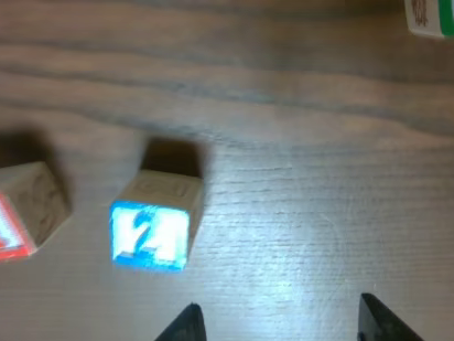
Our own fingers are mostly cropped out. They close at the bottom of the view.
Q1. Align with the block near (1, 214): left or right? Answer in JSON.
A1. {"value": "left"}

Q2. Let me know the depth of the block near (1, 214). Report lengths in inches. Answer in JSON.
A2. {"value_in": 5.4}

